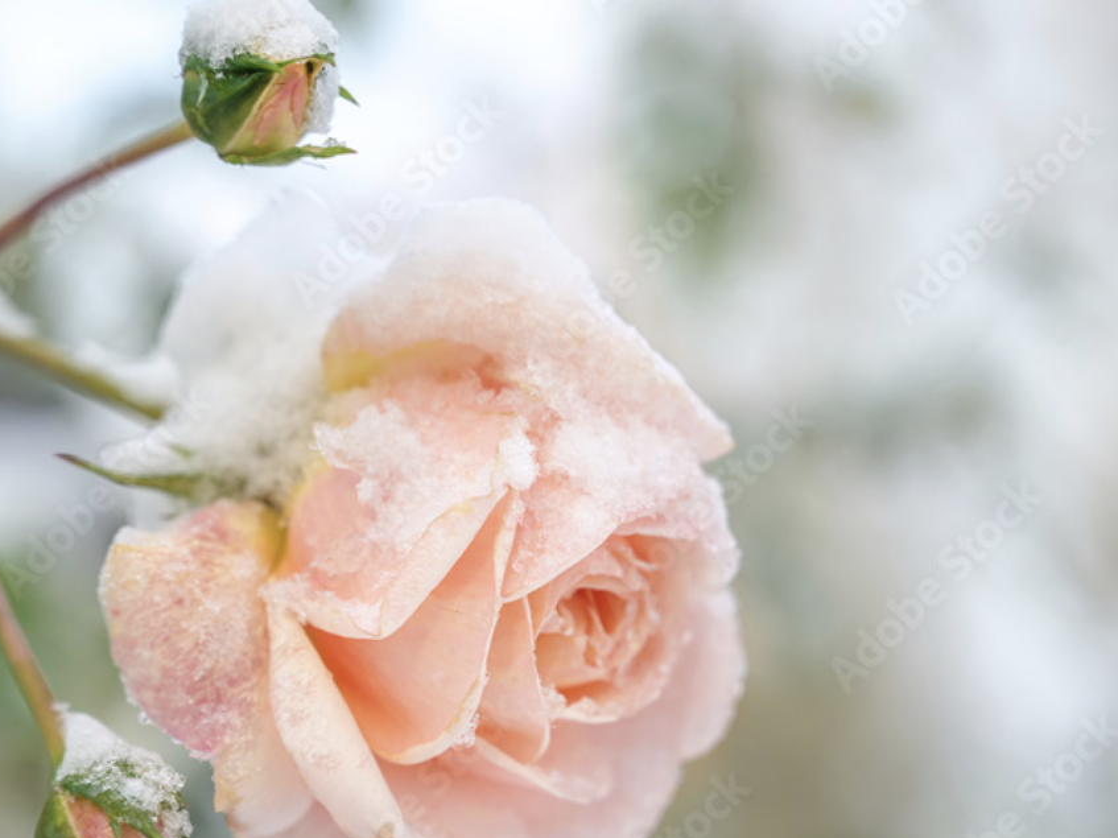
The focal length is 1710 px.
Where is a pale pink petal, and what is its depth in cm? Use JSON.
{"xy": [520, 317], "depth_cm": 19.5}
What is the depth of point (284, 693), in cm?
18.7
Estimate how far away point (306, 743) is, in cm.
18.4
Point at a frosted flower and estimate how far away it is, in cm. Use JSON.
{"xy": [430, 562], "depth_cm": 18.4}
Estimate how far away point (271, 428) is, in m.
0.213
